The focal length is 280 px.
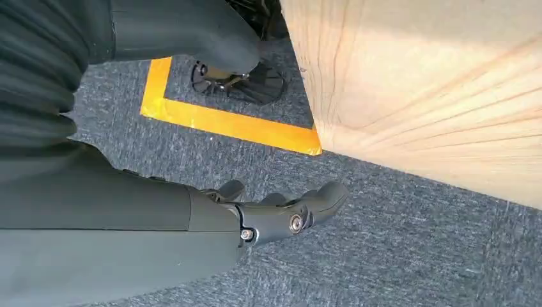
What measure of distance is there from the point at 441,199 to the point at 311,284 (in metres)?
0.331

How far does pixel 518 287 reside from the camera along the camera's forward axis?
55.2cm

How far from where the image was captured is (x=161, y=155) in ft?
2.177

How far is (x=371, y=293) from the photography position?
591mm

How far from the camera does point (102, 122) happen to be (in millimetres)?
686

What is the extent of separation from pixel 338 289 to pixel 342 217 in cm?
15.9

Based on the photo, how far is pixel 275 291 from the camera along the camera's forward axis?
621 mm

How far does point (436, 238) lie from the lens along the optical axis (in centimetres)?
57.4

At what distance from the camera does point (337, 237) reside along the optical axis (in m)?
0.604

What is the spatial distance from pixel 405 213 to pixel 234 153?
39.4cm

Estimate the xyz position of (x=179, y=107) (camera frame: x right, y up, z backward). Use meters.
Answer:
(-0.218, 0.115, -0.657)

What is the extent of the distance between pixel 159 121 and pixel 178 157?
0.327ft

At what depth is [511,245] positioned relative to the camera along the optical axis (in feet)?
1.817

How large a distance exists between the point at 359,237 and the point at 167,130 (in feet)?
1.659

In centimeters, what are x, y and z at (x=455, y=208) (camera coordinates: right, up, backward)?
(38.1, -11.1, -56.9)

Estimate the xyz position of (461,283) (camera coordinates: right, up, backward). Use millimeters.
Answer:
(393, -264, -567)

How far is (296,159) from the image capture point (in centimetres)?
61.7

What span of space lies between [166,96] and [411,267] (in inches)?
26.45
